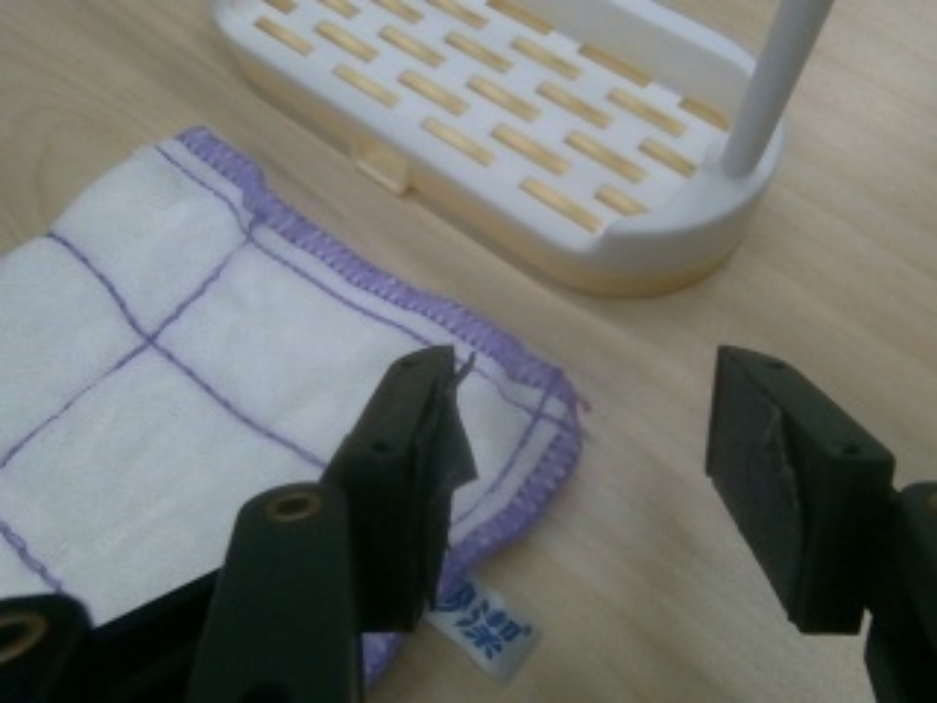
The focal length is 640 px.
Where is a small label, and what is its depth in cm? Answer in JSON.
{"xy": [472, 616], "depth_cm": 12.4}
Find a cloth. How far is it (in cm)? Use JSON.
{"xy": [144, 373], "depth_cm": 14.8}
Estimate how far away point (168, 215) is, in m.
0.165
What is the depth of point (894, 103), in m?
0.173
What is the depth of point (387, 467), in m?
0.069
